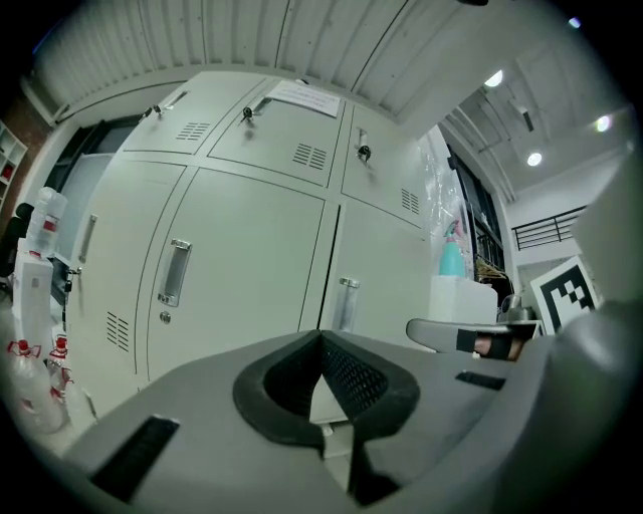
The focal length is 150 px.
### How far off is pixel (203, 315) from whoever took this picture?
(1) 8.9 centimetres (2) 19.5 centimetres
2

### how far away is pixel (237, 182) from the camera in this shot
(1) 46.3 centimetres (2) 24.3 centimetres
2

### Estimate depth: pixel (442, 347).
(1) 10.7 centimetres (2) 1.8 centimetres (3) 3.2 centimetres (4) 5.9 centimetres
1

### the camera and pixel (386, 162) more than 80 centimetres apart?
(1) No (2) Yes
1

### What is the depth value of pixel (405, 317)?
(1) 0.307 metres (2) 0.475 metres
1

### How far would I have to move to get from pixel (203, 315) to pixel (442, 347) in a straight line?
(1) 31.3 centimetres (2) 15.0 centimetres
1

